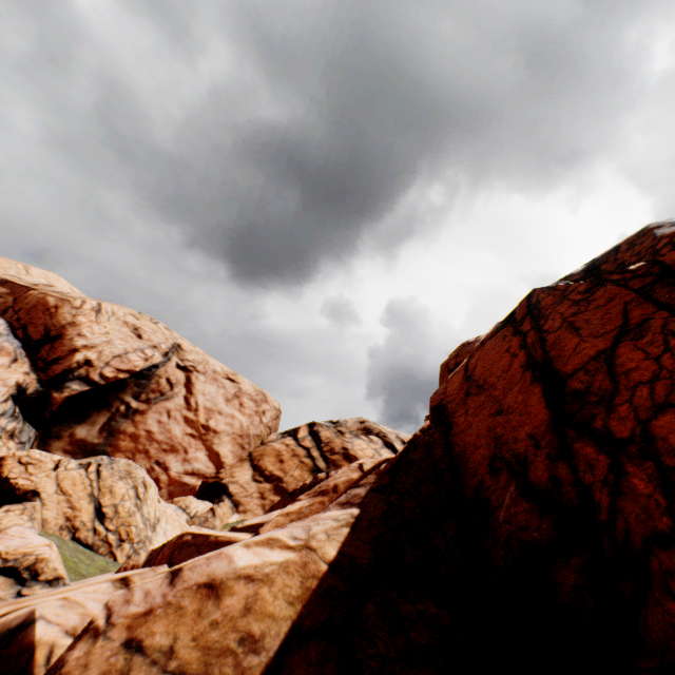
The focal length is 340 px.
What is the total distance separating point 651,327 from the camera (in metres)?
7.71

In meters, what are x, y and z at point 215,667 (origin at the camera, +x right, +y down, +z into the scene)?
(-1.98, 5.34, 5.47)

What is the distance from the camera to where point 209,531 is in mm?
13734

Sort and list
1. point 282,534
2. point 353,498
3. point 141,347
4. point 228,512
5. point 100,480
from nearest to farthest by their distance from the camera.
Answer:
point 282,534, point 353,498, point 100,480, point 228,512, point 141,347

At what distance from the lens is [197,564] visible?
695cm

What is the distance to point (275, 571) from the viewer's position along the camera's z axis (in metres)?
6.98

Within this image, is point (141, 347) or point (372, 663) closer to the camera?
point (372, 663)

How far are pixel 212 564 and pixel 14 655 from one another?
4.99 meters

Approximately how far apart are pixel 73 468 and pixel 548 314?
81.5ft

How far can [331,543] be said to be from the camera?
26.2 feet

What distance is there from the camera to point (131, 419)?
31328 mm

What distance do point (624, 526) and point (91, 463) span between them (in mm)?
24560

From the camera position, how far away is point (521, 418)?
9797 mm

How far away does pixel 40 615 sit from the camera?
26.0 ft

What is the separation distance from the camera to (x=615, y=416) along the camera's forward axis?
7.35 meters

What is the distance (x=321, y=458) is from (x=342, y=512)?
2626 cm

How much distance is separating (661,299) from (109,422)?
3699 centimetres

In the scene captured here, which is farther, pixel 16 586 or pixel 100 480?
pixel 100 480

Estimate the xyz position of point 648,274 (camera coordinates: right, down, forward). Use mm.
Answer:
(8412, -1700, 9141)

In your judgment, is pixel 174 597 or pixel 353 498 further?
pixel 353 498

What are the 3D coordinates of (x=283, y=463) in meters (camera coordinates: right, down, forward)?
(-5.57, 12.92, 34.59)

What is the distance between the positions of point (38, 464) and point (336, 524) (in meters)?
19.6

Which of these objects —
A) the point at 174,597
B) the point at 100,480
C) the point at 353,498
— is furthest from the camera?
the point at 100,480
